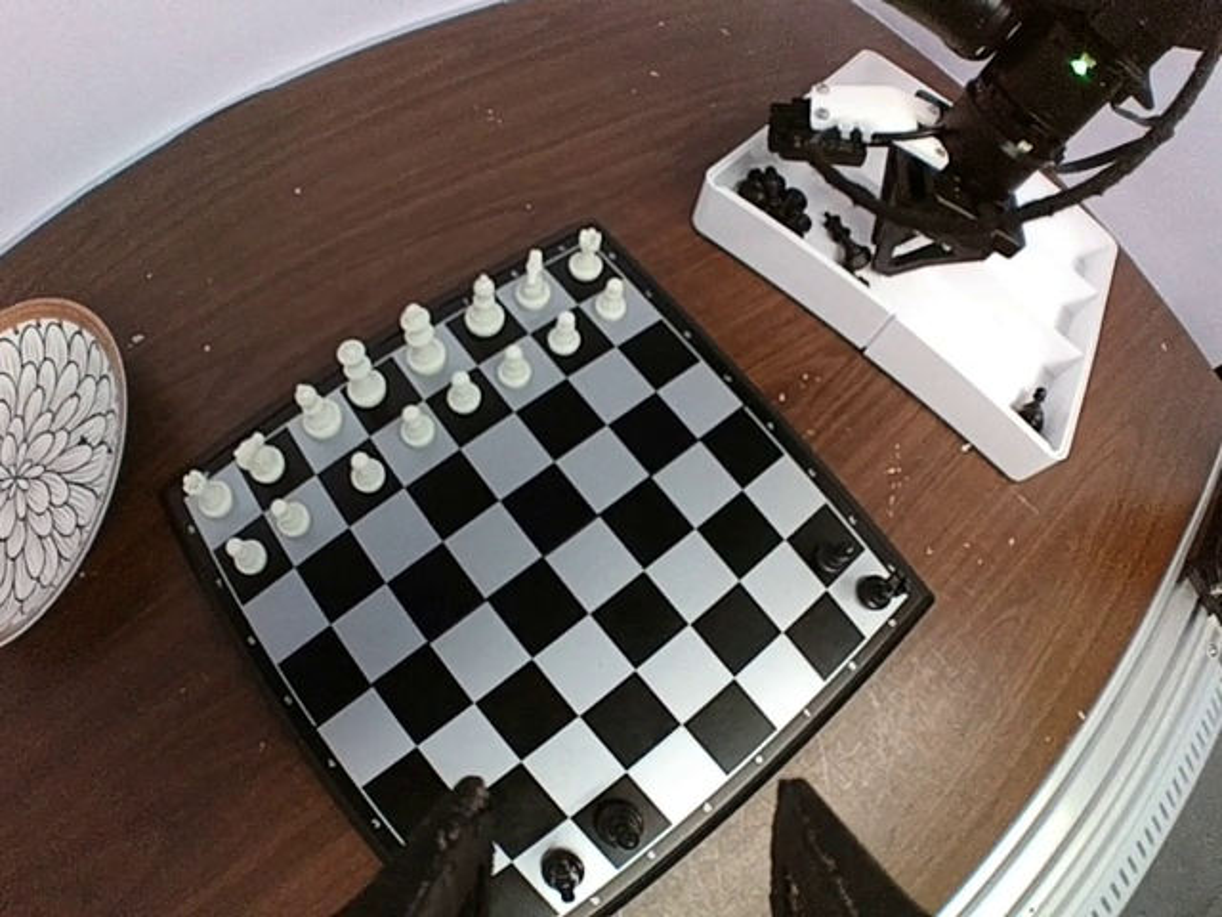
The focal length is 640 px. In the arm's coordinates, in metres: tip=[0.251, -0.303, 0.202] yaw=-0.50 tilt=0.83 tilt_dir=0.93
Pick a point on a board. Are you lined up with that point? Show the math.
Board: at (579, 610)
Spot straight below the gripper: (570, 762)
Offset right in the image ~ 0.003 m
Offset up in the image ~ 0.065 m
Image right, in the arm's axes = (cos(yaw), sin(yaw)) = (cos(-0.50), sin(-0.50)) = (0.878, -0.479)
Image up, in the arm's axes = (-sin(yaw), cos(yaw)) = (0.479, 0.878)
Move = offset right * image right + offset up * image up = 0.003 * (0.878, -0.479) + 0.065 * (0.479, 0.878) = (0.034, 0.056) m
Target = tip + move = (0.251, -0.303) + (0.034, 0.056) = (0.285, -0.247) m
Length of the move = sqrt(0.034**2 + 0.056**2) = 0.066 m
Lined up (within 0.02 m)? 0.066 >= 0.02, so no
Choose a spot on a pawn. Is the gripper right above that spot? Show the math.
Pawn: at (562, 339)
Spot straight below the gripper: (570, 762)
Offset right in the image ~ -0.012 m
Offset up in the image ~ 0.196 m
Image right, in the arm's axes = (cos(yaw), sin(yaw)) = (cos(-0.50), sin(-0.50)) = (0.878, -0.479)
Image up, in the arm's axes = (-sin(yaw), cos(yaw)) = (0.479, 0.878)
Move = offset right * image right + offset up * image up = -0.012 * (0.878, -0.479) + 0.196 * (0.479, 0.878) = (0.083, 0.178) m
Target = tip + move = (0.251, -0.303) + (0.083, 0.178) = (0.334, -0.125) m
Length of the move = sqrt(0.083**2 + 0.178**2) = 0.196 m
Lined up (within 0.02 m)? 0.196 >= 0.02, so no
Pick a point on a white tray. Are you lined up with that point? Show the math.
White tray: at (969, 335)
Spot straight below the gripper: (570, 762)
Offset right in the image ~ 0.254 m
Offset up in the image ~ 0.249 m
Image right, in the arm's axes = (cos(yaw), sin(yaw)) = (cos(-0.50), sin(-0.50)) = (0.878, -0.479)
Image up, in the arm's axes = (-sin(yaw), cos(yaw)) = (0.479, 0.878)
Move = offset right * image right + offset up * image up = 0.254 * (0.878, -0.479) + 0.249 * (0.479, 0.878) = (0.342, 0.097) m
Target = tip + move = (0.251, -0.303) + (0.342, 0.097) = (0.593, -0.206) m
Length of the move = sqrt(0.342**2 + 0.097**2) = 0.355 m
Lined up (within 0.02 m)? 0.355 >= 0.02, so no
